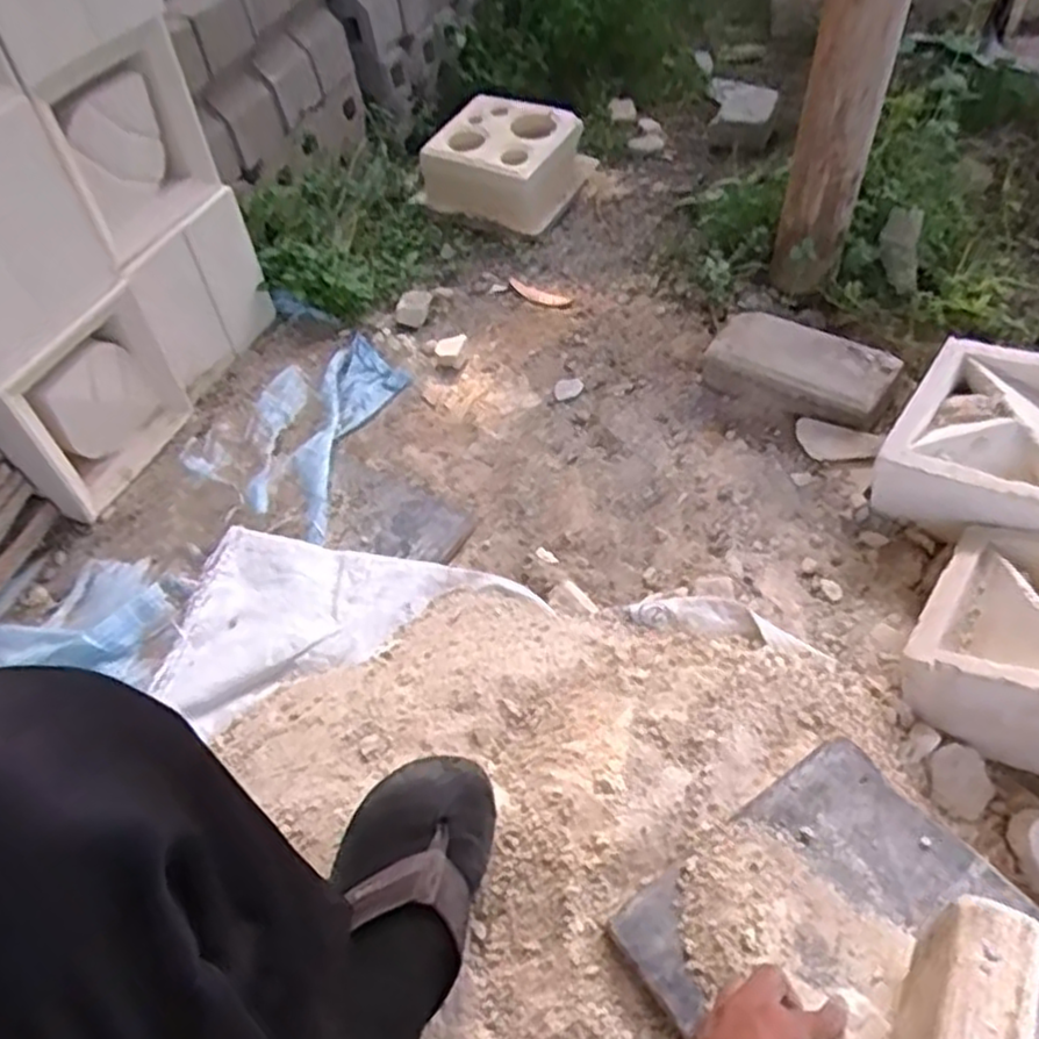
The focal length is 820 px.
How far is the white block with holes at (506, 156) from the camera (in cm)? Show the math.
Edges: (418, 165), (595, 165)
Physical span ≈ 30.7 cm
Apparent span = 595 - 418 = 177 px
Distance = focal length × physical span / apparent span = 820 × 30.7 / 177 = 142.2 cm
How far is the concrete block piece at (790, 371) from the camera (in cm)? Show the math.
Edges: (711, 343), (889, 400)
Physical span ≈ 23.0 cm
Apparent span = √((889 - 711)² + (400 - 343)²) = 187 px
Distance = focal length × physical span / apparent span = 820 × 23.0 / 187 = 100.9 cm
